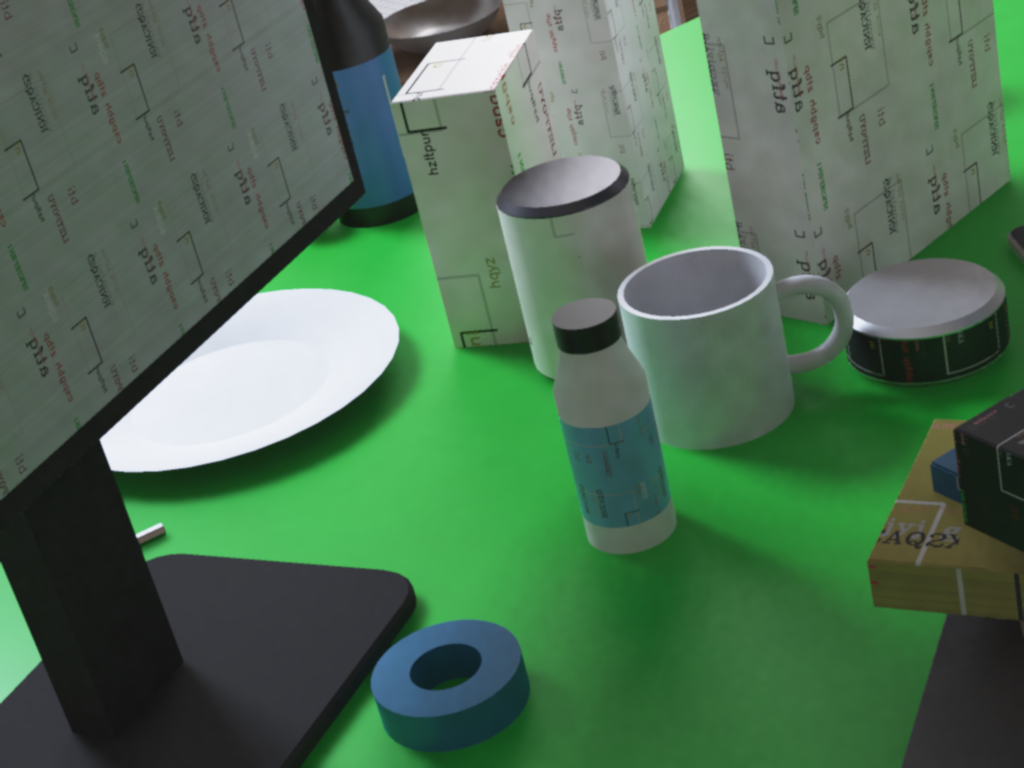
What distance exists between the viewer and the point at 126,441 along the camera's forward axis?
1.068 meters

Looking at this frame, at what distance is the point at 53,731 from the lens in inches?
32.58

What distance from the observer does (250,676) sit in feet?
2.728

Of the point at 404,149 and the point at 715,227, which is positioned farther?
the point at 715,227

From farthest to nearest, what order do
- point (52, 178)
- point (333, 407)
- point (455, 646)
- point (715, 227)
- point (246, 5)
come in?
point (715, 227)
point (333, 407)
point (246, 5)
point (455, 646)
point (52, 178)

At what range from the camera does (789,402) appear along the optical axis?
94.7 centimetres

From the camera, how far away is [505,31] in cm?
245.9

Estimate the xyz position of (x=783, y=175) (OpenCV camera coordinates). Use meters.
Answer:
(0.146, -0.112, 0.989)

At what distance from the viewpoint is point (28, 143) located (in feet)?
2.424

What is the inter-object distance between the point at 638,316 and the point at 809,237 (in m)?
0.137

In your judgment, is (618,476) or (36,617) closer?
(36,617)

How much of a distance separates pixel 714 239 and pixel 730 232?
1.2 centimetres

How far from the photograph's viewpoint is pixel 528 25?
3.749 ft

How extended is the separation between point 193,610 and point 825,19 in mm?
446

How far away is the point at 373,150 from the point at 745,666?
599mm

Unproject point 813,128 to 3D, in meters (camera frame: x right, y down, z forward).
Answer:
(0.160, -0.136, 0.978)

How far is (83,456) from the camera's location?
2.585 ft

